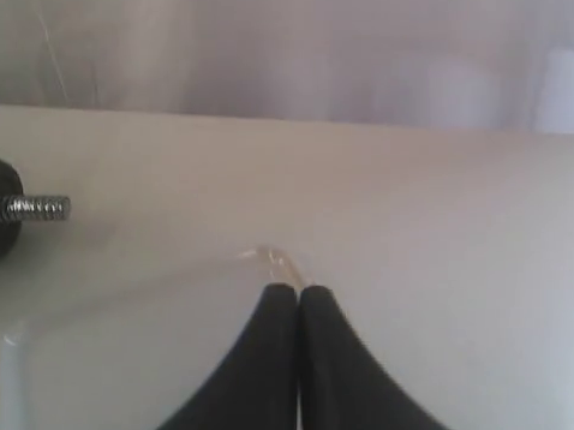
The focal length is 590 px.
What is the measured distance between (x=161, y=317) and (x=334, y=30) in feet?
1.253

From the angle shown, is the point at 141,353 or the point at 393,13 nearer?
the point at 141,353

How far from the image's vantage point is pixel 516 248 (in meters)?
0.580

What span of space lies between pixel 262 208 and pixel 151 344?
0.190m

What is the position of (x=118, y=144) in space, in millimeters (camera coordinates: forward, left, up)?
(739, 211, 88)

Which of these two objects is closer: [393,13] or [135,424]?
[135,424]

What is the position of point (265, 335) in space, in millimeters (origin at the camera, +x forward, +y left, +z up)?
(96, 3, -19)

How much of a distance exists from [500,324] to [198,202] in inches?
12.90

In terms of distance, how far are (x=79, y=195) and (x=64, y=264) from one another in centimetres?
10.6

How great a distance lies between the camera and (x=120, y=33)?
699mm

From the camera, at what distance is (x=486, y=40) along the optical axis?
692 millimetres

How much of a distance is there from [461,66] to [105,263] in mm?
473

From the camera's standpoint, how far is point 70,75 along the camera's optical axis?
743mm

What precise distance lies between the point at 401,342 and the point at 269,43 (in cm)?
38.6

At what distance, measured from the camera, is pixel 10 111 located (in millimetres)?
803

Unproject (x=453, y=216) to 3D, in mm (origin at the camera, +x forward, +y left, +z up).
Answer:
(616, -173, -2)

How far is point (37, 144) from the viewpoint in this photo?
0.744m

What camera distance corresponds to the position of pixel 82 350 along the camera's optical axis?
1.693 feet

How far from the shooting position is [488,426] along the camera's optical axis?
1.475 ft

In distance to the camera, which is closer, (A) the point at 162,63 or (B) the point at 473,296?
(B) the point at 473,296

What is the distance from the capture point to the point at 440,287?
0.548 meters
